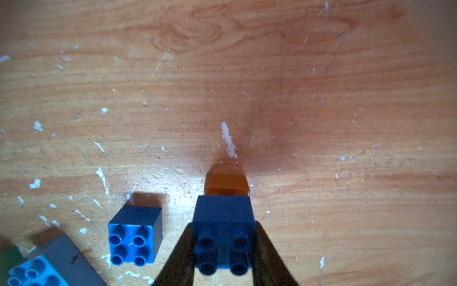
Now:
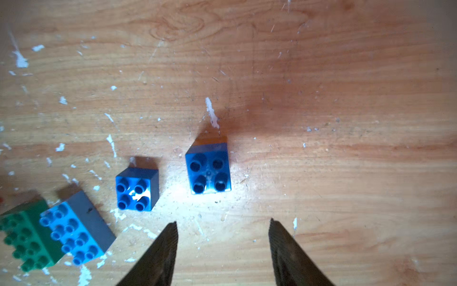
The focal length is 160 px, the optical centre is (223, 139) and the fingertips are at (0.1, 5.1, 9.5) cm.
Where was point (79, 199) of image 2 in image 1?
[60, 247]
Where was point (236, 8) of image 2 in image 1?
[262, 14]
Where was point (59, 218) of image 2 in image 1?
[33, 277]
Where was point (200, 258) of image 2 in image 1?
out of view
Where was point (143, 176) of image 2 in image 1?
[144, 221]
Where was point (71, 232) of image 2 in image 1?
out of view
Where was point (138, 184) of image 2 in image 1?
[137, 234]
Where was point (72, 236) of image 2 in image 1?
out of view
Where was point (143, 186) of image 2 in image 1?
[144, 235]
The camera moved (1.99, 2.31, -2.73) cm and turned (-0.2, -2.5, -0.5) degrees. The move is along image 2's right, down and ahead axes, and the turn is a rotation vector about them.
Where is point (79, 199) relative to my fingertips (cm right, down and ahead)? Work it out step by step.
Same point in image 1: (60, 247)
Lens distortion: small
Corrected for the turn = (60, 247) rotated by (0.2, 2.5, 0.5) degrees = (73, 240)
Shift in y = 240 - 199 = 41 px
Pixels from centre = 240 - 139 = 101 px
Depth = (focal length * move down - pixels from centre * move ahead) / shift = (160 * 2.31 - 101 * (-2.73)) / 41 = (369.6 - (-275.73)) / 41 = 645.33 / 41 = 15.7 cm
Right of the camera ~ -14.2 cm
Down from the camera ~ 5.5 cm
Offset = (right, down, depth) - fingertips = (-14.2, 5.5, 15.7) - (0.1, 5.1, 9.5) = (-14.3, 0.4, 6.2) cm
Between the fingers? no
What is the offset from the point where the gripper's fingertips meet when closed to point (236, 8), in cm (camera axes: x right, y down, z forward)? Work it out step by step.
Same point in image 1: (262, 14)
Lens distortion: small
Corrected for the turn = (262, 14) rotated by (0.2, 2.5, 0.5) degrees = (271, 12)
Shift in x = 271 - 236 = 35 px
Pixels from centre = 271 - 223 = 48 px
Depth = (focal length * move right - pixels from centre * move ahead) / shift = (160 * 1.99 - 48 * (-2.73)) / 35 = (318.4 - (-131.04)) / 35 = 449.44 / 35 = 12.8 cm
Right of the camera ~ 1.0 cm
Down from the camera ~ -9.7 cm
Offset = (right, down, depth) - fingertips = (1.0, -9.7, 12.8) - (0.1, 5.1, 9.5) = (0.9, -14.8, 3.3) cm
Between the fingers? no
